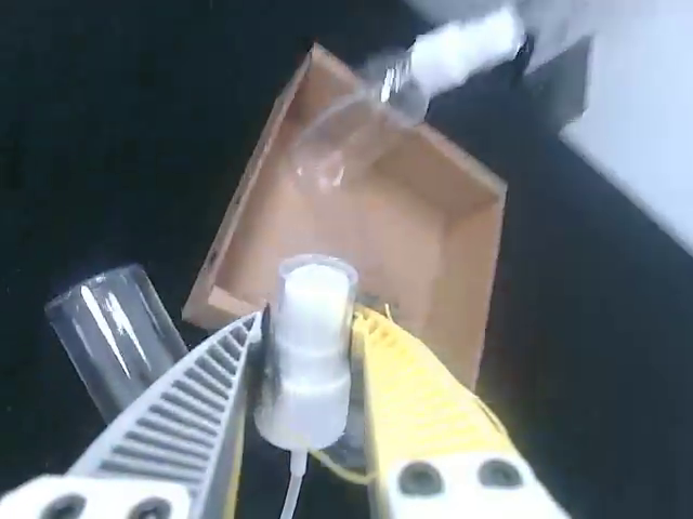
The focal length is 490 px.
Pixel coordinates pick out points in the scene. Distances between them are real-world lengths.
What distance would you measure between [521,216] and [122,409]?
348 mm

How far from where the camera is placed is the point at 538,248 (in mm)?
424

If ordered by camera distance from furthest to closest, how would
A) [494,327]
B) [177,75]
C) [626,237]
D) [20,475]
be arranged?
[626,237], [494,327], [177,75], [20,475]

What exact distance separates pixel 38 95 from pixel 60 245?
8.4 centimetres

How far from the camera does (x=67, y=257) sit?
0.794ft

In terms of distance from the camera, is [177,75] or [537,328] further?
[537,328]

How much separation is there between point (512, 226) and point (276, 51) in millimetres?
236

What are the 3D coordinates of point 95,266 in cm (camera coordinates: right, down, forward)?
(-11.9, 0.6, 24.7)

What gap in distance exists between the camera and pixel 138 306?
0.218m

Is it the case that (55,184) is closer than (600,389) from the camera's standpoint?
Yes

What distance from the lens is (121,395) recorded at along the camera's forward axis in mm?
205

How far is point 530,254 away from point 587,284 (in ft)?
0.237

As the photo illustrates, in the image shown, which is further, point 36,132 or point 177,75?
point 177,75

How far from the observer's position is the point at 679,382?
0.469 meters

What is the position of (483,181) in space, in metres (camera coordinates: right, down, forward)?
(0.100, -0.049, 0.328)

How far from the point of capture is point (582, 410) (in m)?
0.390

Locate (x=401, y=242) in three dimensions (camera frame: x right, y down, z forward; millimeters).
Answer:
(48, -9, 350)

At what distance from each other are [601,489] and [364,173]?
300 millimetres

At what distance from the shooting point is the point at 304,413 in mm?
114

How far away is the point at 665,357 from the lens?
47.0 cm

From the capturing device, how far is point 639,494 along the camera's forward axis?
1.296 feet

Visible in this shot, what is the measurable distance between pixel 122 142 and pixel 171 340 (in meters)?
0.119

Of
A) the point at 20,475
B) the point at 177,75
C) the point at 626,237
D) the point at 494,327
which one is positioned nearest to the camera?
the point at 20,475
